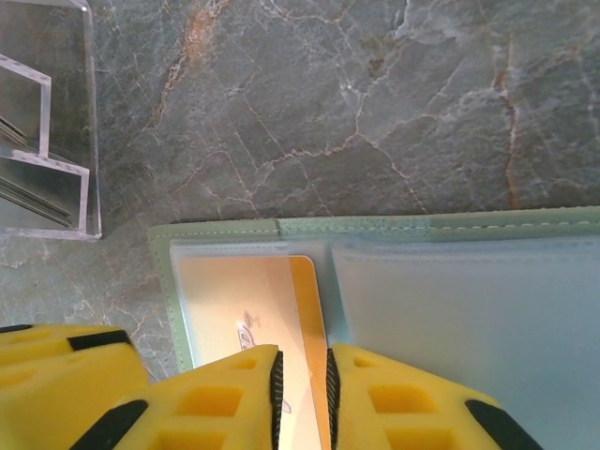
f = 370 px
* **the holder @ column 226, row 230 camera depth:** 4.8 inches
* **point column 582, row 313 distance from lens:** 2.9 inches
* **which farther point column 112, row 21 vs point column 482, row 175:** point column 112, row 21
